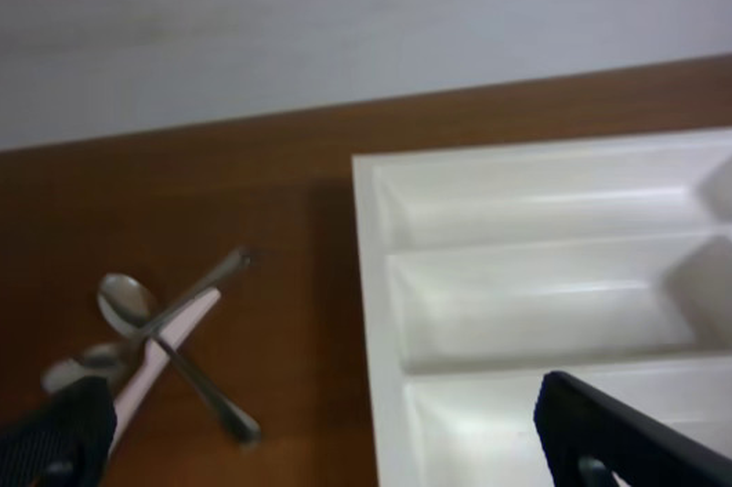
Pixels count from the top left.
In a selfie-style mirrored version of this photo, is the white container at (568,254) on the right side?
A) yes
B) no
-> B) no
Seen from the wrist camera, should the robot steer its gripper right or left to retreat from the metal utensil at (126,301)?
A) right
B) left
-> A) right
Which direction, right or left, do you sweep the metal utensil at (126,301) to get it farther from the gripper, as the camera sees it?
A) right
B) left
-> B) left
